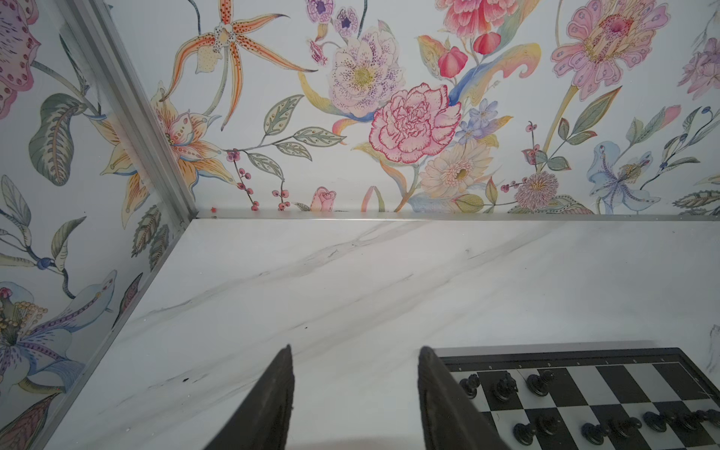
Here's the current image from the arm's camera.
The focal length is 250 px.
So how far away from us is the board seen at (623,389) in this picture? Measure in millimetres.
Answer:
278mm
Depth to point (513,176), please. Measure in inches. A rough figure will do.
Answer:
20in
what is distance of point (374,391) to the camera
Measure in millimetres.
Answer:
286mm
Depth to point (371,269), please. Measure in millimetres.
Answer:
412mm
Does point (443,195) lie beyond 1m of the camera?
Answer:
no
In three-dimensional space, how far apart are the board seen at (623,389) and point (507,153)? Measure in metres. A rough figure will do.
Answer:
0.36m
